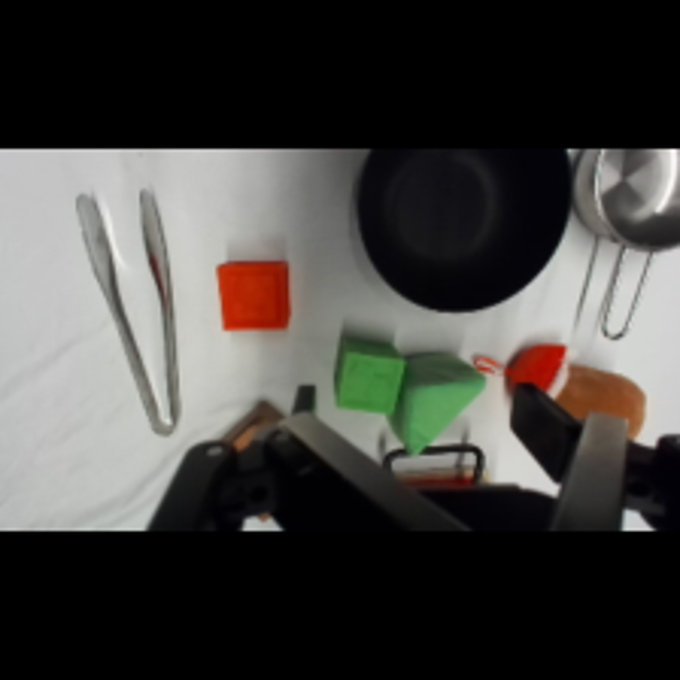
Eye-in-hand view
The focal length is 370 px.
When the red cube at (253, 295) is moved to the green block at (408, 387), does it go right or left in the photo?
right

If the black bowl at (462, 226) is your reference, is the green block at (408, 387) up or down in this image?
down

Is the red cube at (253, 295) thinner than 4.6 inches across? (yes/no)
Yes

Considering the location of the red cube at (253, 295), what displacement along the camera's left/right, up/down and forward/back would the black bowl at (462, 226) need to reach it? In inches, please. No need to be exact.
left: 8, down: 3, back: 2

